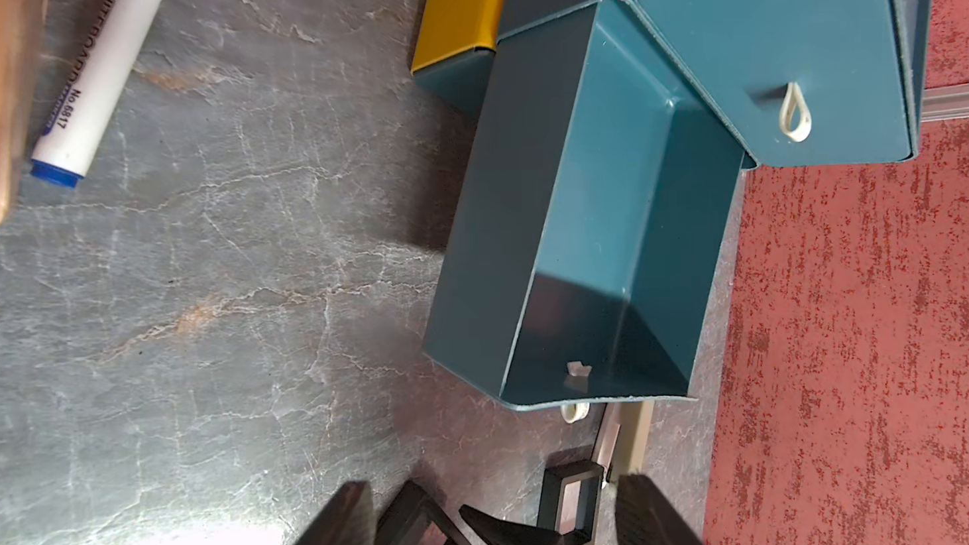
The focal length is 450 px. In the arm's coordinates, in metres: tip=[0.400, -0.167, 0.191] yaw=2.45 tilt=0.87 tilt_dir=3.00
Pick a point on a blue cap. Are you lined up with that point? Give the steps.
Blue cap: at (52, 173)
Where the gripper would land if lowered vertically: (239, 341)
Offset right in the picture ≈ -0.063 m
Offset up in the picture ≈ 0.073 m
Picture right, in the arm's axes = (cos(yaw), sin(yaw)) = (cos(2.45), sin(2.45)) = (-0.770, 0.638)
Picture up, in the arm's axes = (-sin(yaw), cos(yaw)) = (-0.638, -0.770)
Move = offset right × picture right + offset up × picture up = -0.063 × (-0.770, 0.638) + 0.073 × (-0.638, -0.770) = (0.002, -0.096) m
Target = tip + move = (0.400, -0.167) + (0.002, -0.096) = (0.402, -0.263) m
Length of the move = √(0.002² + (-0.096)²) = 0.096 m
Lined up (within 0.02 m)? 0.096 ≥ 0.02, so no
